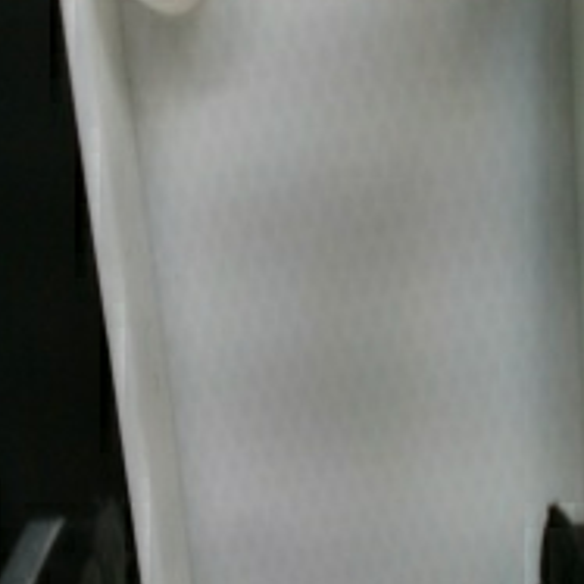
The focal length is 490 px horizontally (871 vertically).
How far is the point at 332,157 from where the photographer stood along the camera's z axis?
6.36 inches

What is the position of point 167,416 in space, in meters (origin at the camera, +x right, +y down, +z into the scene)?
(-0.043, 0.024, 0.170)

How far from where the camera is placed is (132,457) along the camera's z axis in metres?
0.15

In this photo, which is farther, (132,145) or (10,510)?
(10,510)

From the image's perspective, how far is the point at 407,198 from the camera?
162 millimetres

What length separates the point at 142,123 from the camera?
16.3cm

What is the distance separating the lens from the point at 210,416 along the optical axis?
0.569ft

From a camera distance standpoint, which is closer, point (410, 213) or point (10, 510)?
point (410, 213)

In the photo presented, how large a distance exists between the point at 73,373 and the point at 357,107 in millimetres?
111

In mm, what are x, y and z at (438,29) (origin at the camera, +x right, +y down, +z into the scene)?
(46, -47, 155)

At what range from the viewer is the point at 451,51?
156 mm

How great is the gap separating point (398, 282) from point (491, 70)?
0.157 ft

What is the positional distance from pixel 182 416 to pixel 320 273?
5.6 centimetres

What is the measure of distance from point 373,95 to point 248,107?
41mm

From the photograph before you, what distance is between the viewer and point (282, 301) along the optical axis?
0.17 metres

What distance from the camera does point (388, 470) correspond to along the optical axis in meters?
0.17

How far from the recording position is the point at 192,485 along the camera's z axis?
0.18m

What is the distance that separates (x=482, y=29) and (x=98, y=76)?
115mm

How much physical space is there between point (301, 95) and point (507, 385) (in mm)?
89

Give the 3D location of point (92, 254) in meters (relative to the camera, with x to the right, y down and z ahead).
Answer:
(-0.068, -0.007, 0.170)
